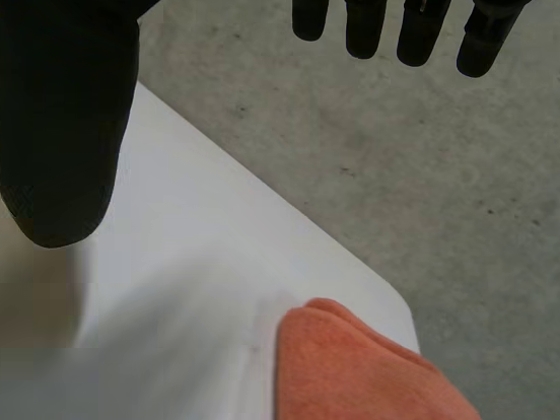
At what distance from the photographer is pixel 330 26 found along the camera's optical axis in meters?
0.615

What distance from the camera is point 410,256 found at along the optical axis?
702mm

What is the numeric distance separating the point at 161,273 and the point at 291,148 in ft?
1.289

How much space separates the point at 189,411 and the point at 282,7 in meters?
0.579

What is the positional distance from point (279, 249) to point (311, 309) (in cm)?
16.7

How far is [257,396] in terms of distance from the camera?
309 millimetres

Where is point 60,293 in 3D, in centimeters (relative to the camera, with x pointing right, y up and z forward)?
(-14.6, -5.6, 26.9)

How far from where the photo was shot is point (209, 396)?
0.921 ft

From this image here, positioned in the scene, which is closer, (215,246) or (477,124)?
(215,246)

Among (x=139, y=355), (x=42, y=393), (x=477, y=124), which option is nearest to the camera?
(x=42, y=393)

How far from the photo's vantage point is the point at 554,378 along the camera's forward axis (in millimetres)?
720

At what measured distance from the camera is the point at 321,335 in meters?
0.355

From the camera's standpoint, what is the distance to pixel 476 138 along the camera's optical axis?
2.046 ft

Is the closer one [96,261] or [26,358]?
[26,358]

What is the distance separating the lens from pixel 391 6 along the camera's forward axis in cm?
59.0

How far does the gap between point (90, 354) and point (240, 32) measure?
1.800ft

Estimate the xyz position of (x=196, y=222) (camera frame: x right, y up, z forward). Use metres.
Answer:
(-0.093, -0.014, 0.449)

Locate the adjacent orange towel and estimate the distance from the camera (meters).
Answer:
(375, 386), 0.329 meters
